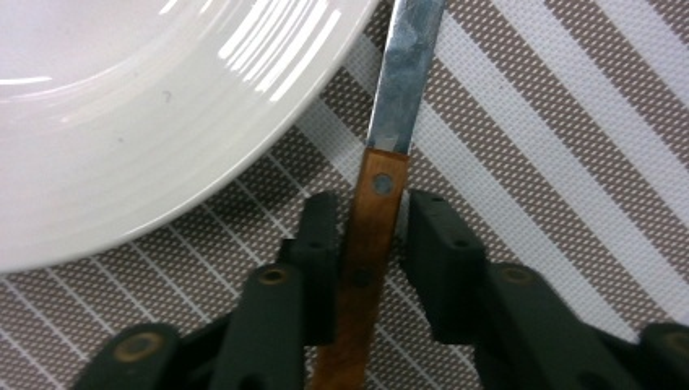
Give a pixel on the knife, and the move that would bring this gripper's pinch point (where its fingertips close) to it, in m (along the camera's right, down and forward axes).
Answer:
(382, 190), offset (0.000, -0.009, -0.021)

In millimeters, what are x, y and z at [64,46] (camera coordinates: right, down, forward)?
(-85, -45, 106)

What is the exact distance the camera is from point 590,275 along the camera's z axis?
118 mm

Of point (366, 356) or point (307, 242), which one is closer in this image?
point (307, 242)

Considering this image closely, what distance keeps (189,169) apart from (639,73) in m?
0.138

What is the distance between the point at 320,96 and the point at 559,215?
88 mm

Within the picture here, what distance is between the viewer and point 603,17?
10.9cm

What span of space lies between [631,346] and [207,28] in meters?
0.123

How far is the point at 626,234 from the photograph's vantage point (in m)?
0.116

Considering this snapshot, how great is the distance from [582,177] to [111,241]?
139mm

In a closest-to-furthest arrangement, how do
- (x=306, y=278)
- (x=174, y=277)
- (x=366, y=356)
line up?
(x=306, y=278) → (x=366, y=356) → (x=174, y=277)

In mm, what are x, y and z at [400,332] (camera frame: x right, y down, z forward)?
(19, 47, 121)

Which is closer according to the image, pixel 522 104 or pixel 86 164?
pixel 86 164

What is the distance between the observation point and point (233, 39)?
9.6cm

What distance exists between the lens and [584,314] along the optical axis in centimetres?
11.9

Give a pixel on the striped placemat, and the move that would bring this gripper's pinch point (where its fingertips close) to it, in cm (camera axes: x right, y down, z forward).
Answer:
(571,163), offset (6.4, -1.8, 0.1)

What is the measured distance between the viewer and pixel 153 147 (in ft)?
0.299

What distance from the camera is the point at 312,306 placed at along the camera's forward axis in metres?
0.075

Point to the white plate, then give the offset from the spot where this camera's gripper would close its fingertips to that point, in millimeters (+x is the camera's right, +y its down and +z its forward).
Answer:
(148, 106), offset (-64, -32, -16)

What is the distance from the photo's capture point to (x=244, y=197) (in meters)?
0.116
